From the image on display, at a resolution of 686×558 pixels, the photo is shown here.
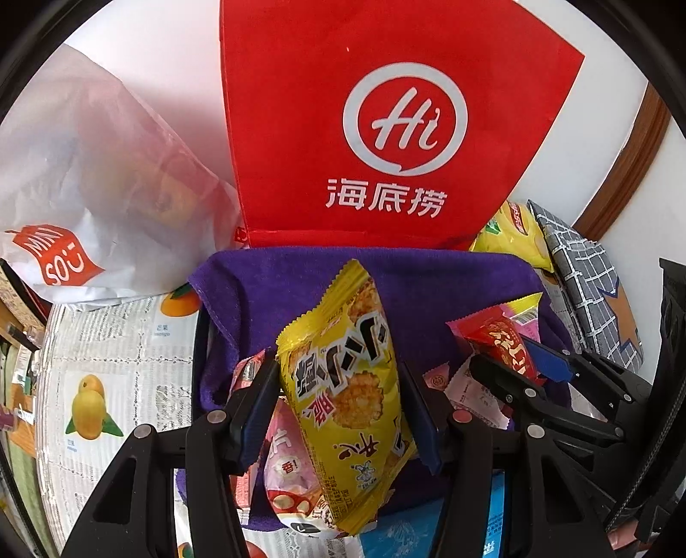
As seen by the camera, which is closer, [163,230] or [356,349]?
[356,349]

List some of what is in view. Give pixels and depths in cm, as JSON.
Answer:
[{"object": "red bag", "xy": [377, 129], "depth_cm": 14.0}, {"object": "yellow snack packet", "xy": [343, 386], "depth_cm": 8.9}]

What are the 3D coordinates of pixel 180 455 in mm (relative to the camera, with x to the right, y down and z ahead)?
(-50, 50, 61)

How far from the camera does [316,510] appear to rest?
9.2 cm

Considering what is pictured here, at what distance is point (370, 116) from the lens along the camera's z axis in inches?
5.19

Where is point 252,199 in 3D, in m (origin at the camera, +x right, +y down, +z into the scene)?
(-0.064, -0.073, 0.179)

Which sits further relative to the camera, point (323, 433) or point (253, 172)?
point (253, 172)

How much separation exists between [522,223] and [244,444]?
39.4 centimetres

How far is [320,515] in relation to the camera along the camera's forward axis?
3.51 inches

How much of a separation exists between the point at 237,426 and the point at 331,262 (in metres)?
0.172

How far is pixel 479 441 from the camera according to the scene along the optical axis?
0.200ft

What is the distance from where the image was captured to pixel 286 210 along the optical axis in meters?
0.194

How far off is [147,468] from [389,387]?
0.279ft

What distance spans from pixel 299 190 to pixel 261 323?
0.366ft

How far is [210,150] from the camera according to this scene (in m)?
0.231

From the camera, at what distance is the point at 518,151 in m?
0.144

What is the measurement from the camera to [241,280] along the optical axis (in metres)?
0.219

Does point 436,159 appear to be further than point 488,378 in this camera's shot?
Yes
